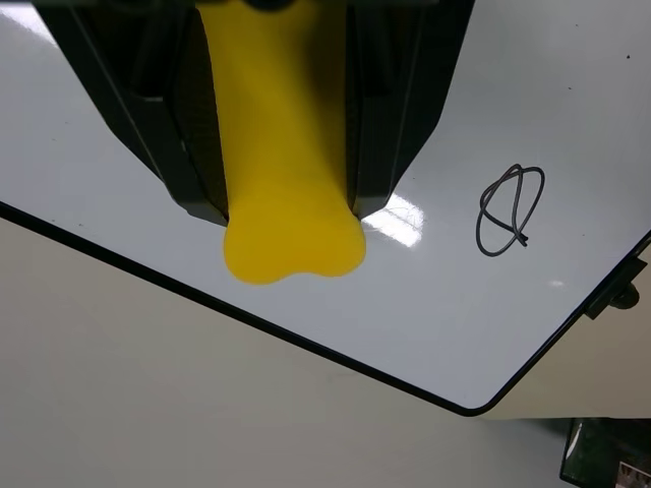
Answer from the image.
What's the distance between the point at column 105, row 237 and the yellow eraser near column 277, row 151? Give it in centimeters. They're about 6.6 cm apart.
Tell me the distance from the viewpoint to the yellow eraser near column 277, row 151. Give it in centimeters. About 9.1 cm from the camera.
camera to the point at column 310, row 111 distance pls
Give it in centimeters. I'd estimate 8.9 cm.
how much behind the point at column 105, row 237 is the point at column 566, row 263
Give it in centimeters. Looks like 4.2 cm.
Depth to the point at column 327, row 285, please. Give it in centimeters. Around 14.3 cm.
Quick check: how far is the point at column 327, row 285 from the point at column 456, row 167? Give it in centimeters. About 6.0 cm apart.
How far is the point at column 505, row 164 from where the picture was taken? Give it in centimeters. About 14.0 cm.
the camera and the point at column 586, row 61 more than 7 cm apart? Yep
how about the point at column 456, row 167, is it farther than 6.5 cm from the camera Yep
